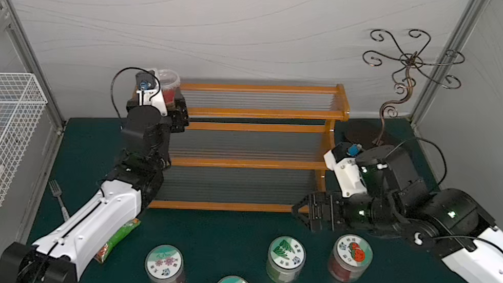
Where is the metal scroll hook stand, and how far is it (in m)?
(413, 64), 0.930 m
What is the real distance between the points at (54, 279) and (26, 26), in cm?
82.8
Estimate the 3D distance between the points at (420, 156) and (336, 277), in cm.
51.7
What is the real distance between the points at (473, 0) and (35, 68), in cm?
119.9
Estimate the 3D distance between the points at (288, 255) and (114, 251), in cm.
42.3
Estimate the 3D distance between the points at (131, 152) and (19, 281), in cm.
26.2
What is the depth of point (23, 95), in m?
0.735
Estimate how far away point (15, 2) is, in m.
0.966
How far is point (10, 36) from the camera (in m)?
1.001
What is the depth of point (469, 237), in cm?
44.9
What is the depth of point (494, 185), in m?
0.796
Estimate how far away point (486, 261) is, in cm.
43.6
